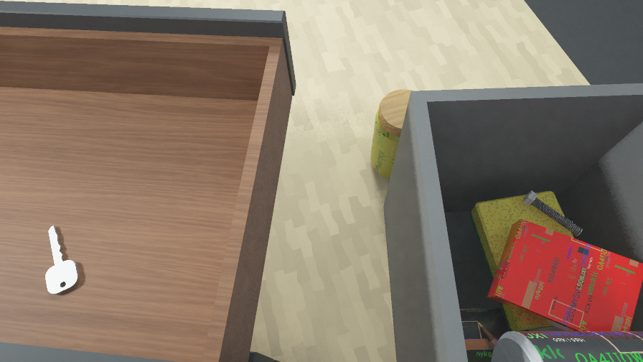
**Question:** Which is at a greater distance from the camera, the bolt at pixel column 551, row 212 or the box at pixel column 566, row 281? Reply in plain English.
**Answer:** Looking at the bolt at pixel column 551, row 212 and the box at pixel column 566, row 281, the one further back is the bolt.

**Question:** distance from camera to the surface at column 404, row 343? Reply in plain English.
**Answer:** The distance from the camera to the surface at column 404, row 343 is 364 mm.

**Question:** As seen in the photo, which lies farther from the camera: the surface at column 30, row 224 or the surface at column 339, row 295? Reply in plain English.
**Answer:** In terms of distance to the camera, between the surface at column 30, row 224 and the surface at column 339, row 295 the larger belongs to the surface at column 339, row 295.

